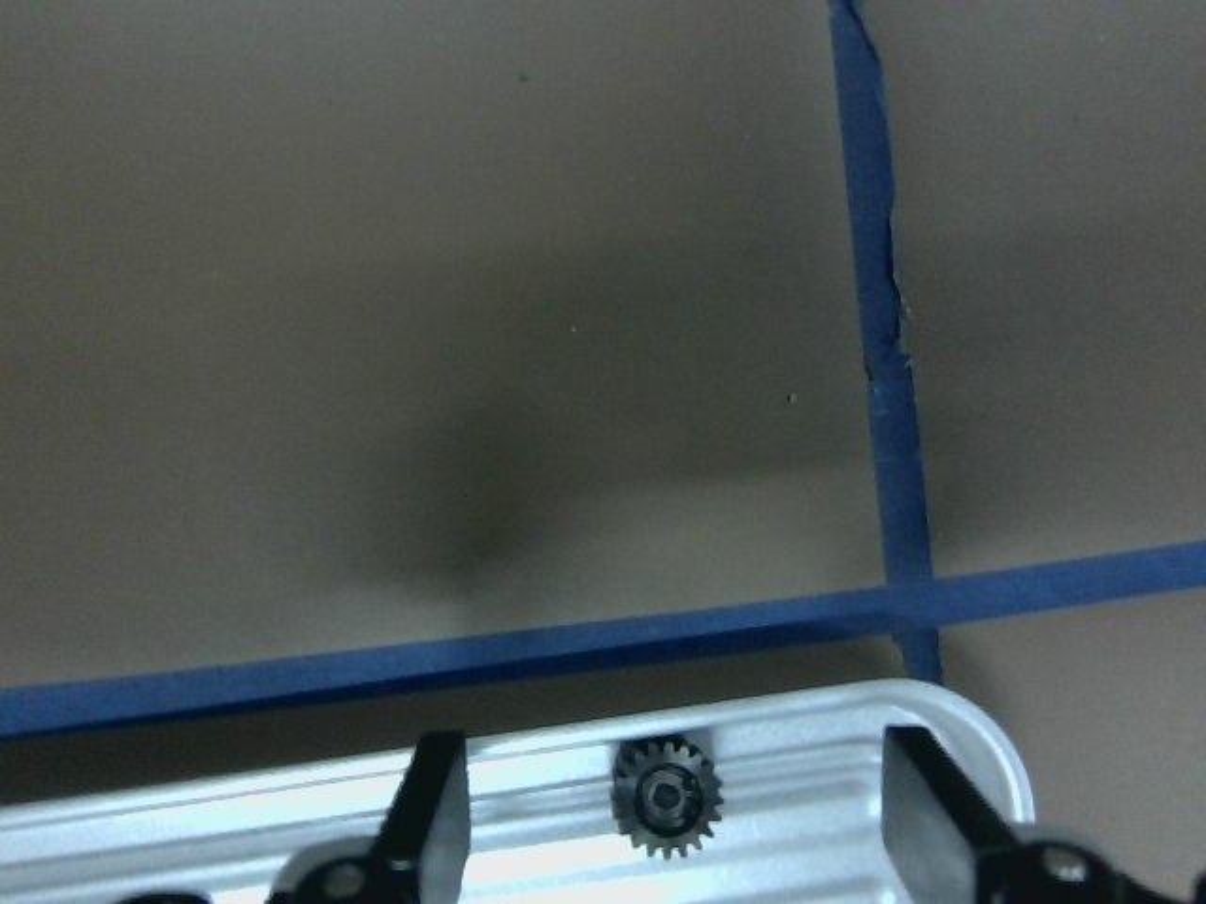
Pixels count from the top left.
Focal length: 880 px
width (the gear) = 2.0 centimetres
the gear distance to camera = 16.7 centimetres
